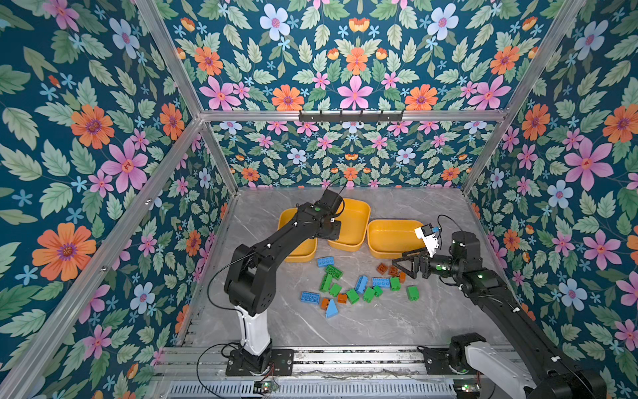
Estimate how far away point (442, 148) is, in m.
1.081
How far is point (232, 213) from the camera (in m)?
1.158
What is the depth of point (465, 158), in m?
1.125
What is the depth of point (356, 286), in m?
0.902
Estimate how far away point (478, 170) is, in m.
1.148
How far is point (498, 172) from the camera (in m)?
1.026
